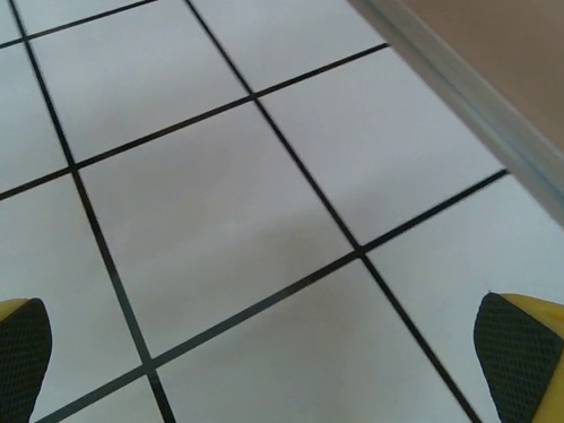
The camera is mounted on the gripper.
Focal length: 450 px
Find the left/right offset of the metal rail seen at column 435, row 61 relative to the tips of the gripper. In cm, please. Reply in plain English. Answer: Close to 10.7 cm to the right.
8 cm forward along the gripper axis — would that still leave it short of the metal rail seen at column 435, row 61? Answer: yes
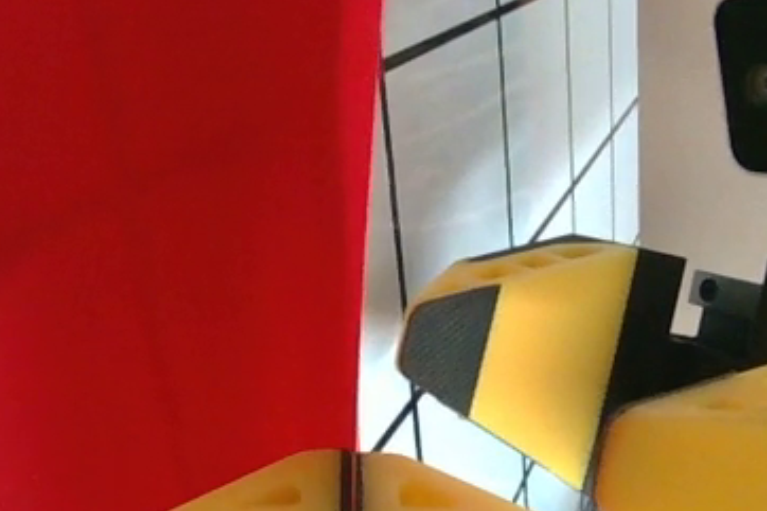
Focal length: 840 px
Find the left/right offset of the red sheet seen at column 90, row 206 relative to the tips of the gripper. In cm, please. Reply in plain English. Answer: Close to 4.1 cm to the left.
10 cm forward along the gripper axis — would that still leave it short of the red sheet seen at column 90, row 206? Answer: no
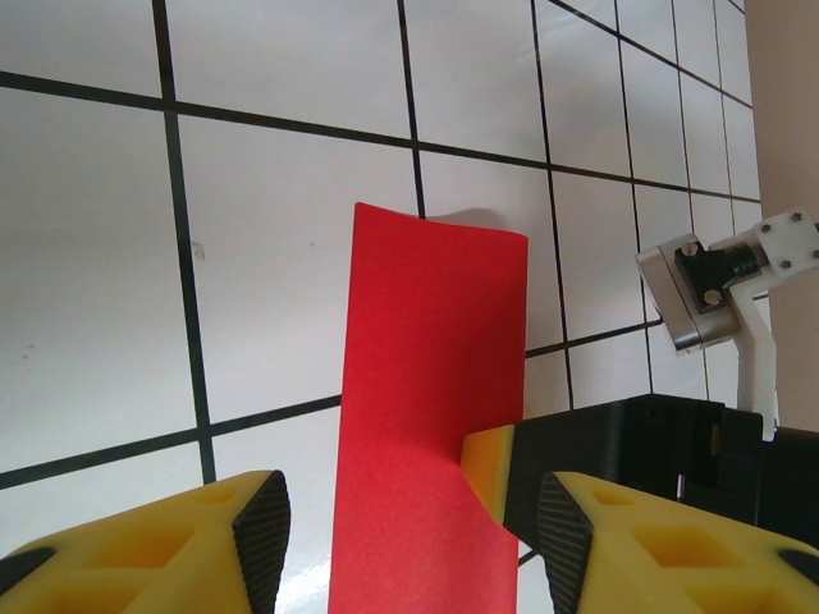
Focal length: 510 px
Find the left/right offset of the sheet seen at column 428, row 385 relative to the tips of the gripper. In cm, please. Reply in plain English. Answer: Close to 0.7 cm to the right.
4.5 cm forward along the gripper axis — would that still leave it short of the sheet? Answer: yes
